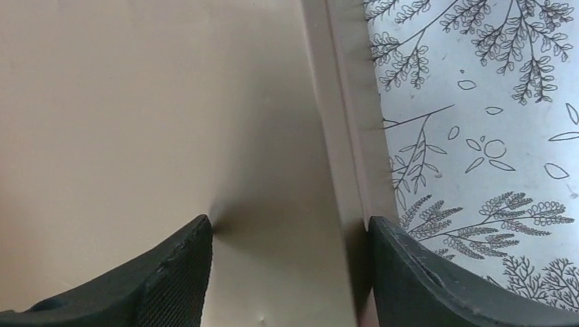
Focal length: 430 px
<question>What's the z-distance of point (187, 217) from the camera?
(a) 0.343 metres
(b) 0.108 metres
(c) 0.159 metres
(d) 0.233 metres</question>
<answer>(c)</answer>
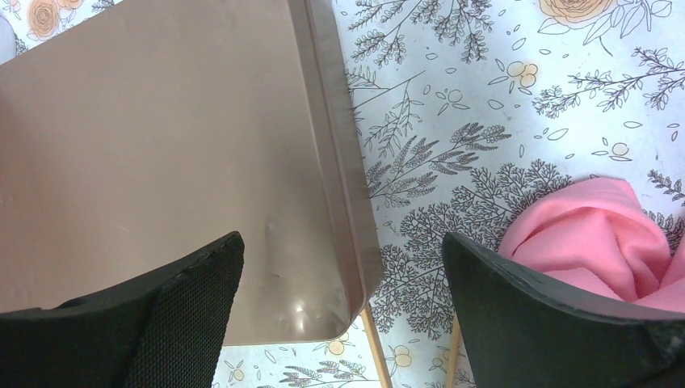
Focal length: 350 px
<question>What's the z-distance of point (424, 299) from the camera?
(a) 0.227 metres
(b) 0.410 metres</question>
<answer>(a)</answer>
